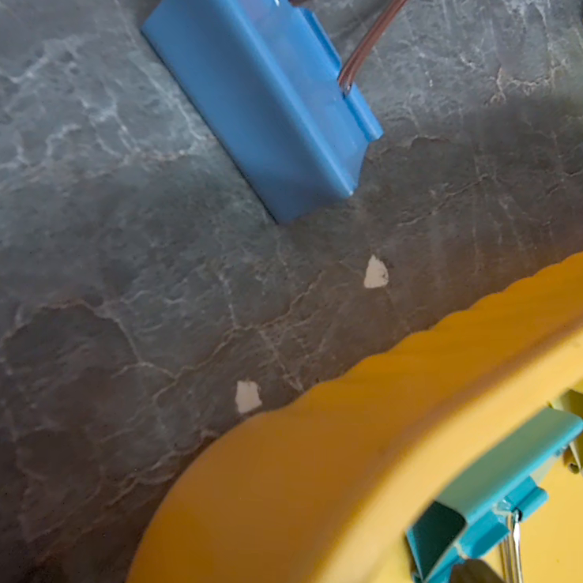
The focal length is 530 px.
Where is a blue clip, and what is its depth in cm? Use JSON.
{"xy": [460, 529], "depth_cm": 12.4}
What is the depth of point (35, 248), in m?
0.100
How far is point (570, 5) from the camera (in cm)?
20.0
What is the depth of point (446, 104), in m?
0.162
